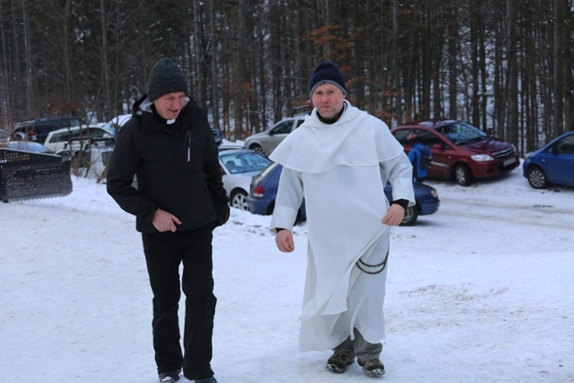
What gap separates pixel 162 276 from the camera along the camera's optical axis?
4496 millimetres

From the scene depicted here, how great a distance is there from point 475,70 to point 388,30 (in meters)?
5.63

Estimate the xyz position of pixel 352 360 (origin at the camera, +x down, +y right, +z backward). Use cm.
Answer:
(110, 43, -491)

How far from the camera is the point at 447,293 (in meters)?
7.02

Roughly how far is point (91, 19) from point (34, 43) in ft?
48.7

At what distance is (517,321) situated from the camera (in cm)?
580

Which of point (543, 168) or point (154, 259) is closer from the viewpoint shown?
point (154, 259)

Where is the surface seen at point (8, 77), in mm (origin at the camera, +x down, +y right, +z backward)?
(-8305, -20304, -54812)

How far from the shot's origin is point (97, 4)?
42.5 meters

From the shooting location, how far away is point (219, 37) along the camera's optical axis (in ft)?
157

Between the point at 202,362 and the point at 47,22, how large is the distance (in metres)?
37.1

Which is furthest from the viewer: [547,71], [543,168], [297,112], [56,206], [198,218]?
[547,71]

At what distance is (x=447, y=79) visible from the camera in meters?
48.4

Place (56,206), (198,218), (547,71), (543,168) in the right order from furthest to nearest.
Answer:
(547,71)
(543,168)
(56,206)
(198,218)

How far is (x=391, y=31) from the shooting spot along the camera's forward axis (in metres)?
33.2

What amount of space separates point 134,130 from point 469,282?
427 centimetres

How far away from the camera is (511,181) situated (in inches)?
771

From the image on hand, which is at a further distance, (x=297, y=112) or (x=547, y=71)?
(x=547, y=71)

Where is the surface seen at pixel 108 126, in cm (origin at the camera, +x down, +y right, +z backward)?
(-269, -732, -3091)

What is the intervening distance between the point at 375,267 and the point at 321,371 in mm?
771

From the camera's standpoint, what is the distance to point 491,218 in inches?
606

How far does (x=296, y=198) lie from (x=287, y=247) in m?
0.34

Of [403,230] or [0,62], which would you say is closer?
[403,230]
